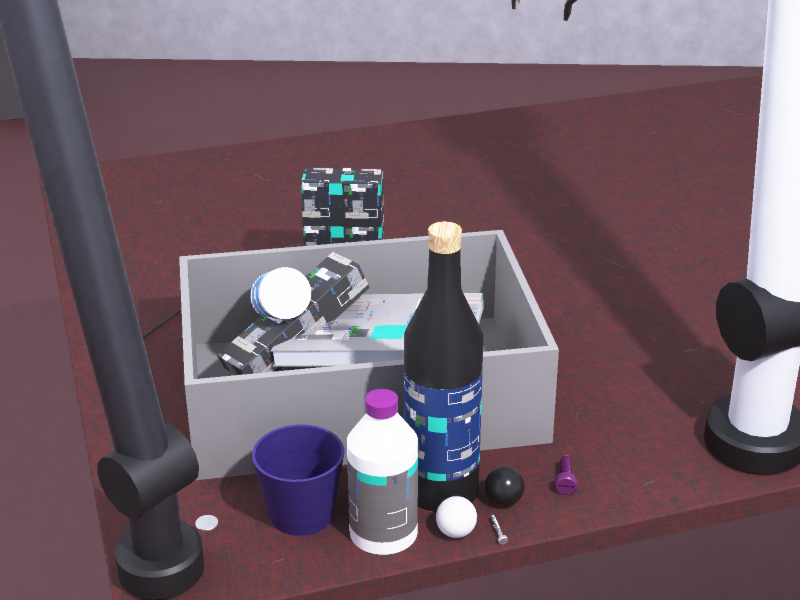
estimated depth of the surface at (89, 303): 112 cm
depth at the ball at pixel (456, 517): 129 cm
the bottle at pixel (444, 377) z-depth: 126 cm
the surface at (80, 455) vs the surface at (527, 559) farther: the surface at (80, 455)
